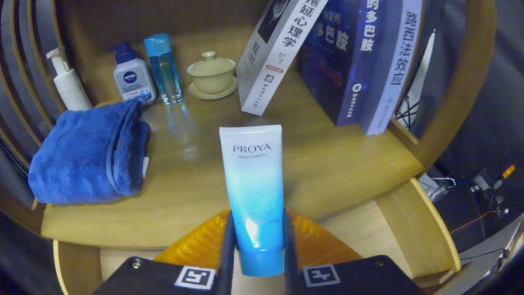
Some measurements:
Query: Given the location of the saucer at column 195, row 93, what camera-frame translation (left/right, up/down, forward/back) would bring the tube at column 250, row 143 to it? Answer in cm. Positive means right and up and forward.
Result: -10.2, 8.3, 21.5
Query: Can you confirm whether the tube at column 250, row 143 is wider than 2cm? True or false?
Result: True.
